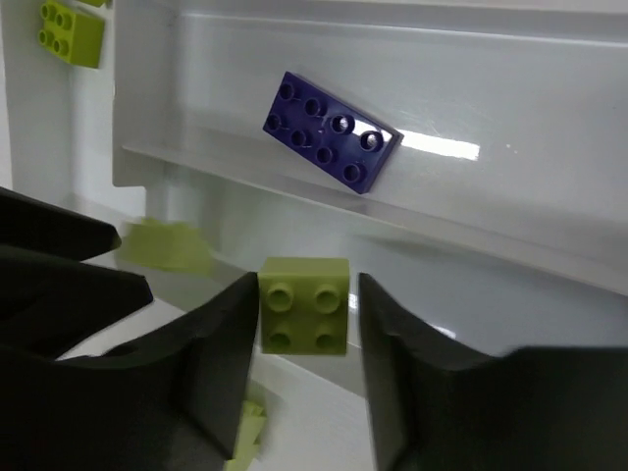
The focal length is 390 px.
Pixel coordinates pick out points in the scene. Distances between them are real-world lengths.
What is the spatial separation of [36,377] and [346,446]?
22.4 centimetres

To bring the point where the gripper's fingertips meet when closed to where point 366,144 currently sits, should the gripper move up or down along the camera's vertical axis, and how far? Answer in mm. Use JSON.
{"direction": "up", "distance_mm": 59}

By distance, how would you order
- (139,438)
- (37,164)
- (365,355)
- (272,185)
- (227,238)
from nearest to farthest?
1. (139,438)
2. (365,355)
3. (272,185)
4. (227,238)
5. (37,164)

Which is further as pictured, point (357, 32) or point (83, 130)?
point (83, 130)

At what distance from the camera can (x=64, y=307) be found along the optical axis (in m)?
0.140

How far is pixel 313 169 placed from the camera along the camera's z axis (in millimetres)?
198

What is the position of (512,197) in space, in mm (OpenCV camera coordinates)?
(78, -14, 158)

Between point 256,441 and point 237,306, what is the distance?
19.2 cm

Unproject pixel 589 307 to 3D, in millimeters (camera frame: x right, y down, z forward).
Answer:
(107, 30, 153)

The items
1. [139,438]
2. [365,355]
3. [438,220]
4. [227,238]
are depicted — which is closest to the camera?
[139,438]

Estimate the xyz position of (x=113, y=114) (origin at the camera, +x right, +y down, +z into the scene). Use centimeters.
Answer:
(-11.4, -6.5, 20.9)

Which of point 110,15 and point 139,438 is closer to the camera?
point 139,438

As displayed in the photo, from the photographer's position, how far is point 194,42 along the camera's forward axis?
218 mm

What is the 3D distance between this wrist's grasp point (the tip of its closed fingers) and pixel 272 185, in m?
0.067

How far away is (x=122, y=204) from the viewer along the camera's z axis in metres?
0.280

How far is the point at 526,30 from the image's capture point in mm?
144

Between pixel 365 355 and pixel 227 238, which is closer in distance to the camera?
pixel 365 355

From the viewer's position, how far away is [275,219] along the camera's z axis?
0.216 m

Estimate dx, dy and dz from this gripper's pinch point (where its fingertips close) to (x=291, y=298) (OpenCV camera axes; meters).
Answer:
(-0.004, 0.003, -0.020)

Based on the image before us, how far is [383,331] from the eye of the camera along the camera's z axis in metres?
0.090

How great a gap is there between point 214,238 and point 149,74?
102 millimetres

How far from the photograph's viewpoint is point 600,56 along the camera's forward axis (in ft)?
0.446

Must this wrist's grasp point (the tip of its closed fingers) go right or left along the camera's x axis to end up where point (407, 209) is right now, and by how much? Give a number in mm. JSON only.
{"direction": "right", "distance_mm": 45}

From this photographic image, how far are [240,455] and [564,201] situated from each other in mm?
232

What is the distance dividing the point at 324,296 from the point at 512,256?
8.6cm

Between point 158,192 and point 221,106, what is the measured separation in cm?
7.4

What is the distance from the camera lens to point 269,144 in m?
0.208
